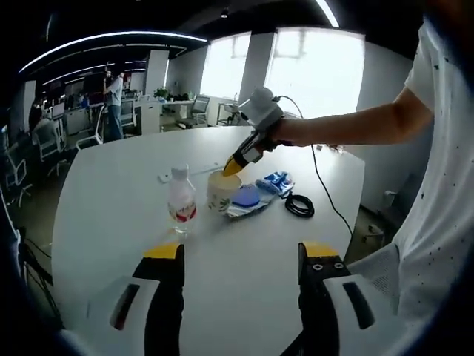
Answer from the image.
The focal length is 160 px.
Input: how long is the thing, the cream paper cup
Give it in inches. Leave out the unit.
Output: 3.1
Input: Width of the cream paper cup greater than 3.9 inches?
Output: no
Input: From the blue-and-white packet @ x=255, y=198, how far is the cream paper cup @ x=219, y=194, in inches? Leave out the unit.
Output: 8.2
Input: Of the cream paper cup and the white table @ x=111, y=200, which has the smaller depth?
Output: cream paper cup
